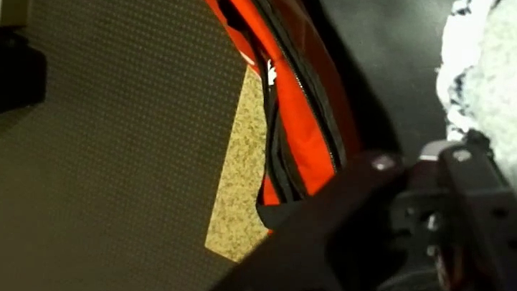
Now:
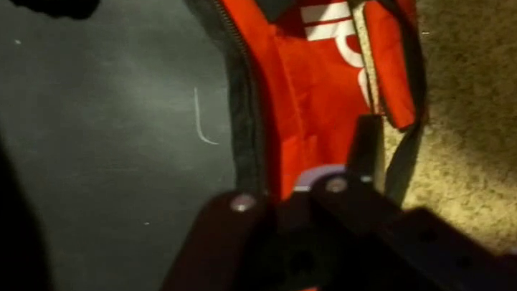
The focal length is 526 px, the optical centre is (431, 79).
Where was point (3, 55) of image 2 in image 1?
[345, 3]
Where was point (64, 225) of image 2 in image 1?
[401, 113]
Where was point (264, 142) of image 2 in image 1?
out of view
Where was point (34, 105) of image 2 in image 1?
[370, 33]
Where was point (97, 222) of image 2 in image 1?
[422, 108]
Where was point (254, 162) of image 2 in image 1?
out of view
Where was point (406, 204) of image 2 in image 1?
out of view
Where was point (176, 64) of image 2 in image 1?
out of view
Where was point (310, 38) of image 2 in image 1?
out of view
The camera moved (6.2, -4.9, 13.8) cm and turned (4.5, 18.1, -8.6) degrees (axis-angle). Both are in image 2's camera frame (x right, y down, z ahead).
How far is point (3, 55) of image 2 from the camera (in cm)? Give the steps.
Same point in image 1: (345, 3)
Lens distortion: small
Without the rotation = (345, 3) rotated by (-4.5, -18.1, 8.6) degrees = (172, 13)
Shift in x = 172 - 3 = 169 px
Pixels from centre = 172 - 431 = -259 px
Depth = (focal length * move right - pixels from centre * move ahead) / shift = (526 * 6.2 - (-259) * 13.8) / 169 = (3261.2 - (-3574.2)) / 169 = 6835.4 / 169 = 40.4 cm
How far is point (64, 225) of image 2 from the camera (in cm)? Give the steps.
Same point in image 1: (401, 113)
Lens distortion: small
Without the rotation = (401, 113) rotated by (-4.5, -18.1, 8.6) degrees = (216, 141)
Shift in x = 216 - 64 = 152 px
Pixels from centre = 216 - 431 = -215 px
Depth = (focal length * move right - pixels from centre * move ahead) / shift = (526 * 6.2 - (-215) * 13.8) / 152 = (3261.2 - (-2967)) / 152 = 6228.2 / 152 = 41.0 cm
